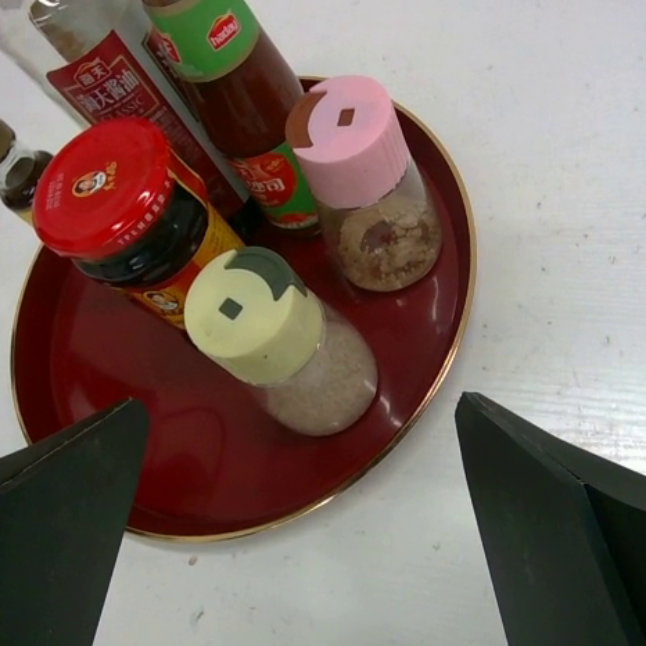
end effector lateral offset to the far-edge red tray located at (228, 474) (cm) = 4.4 to the left
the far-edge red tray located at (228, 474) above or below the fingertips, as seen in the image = below
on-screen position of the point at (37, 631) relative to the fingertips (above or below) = below
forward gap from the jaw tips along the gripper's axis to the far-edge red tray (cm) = 5.5
